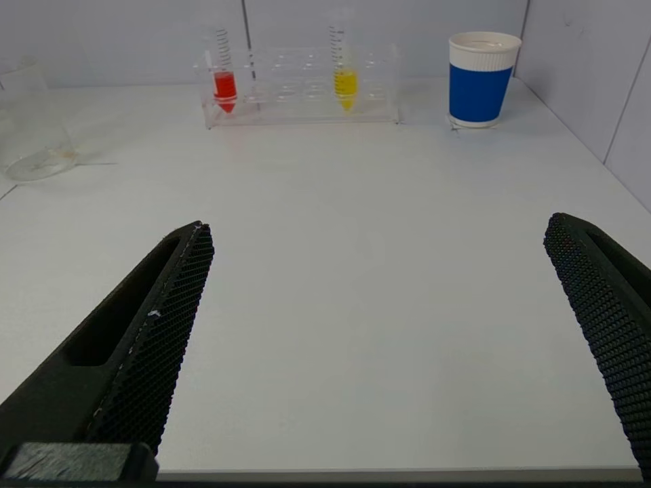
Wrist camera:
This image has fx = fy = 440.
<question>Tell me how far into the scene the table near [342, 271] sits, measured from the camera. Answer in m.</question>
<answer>0.331m</answer>
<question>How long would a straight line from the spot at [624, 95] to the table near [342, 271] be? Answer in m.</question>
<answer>0.320m</answer>
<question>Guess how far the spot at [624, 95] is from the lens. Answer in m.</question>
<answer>0.401m</answer>
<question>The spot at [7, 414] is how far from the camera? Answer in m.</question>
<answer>0.067m</answer>
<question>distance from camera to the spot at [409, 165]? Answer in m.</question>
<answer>0.455m</answer>
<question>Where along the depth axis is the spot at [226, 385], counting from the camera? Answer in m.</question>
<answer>0.258m</answer>
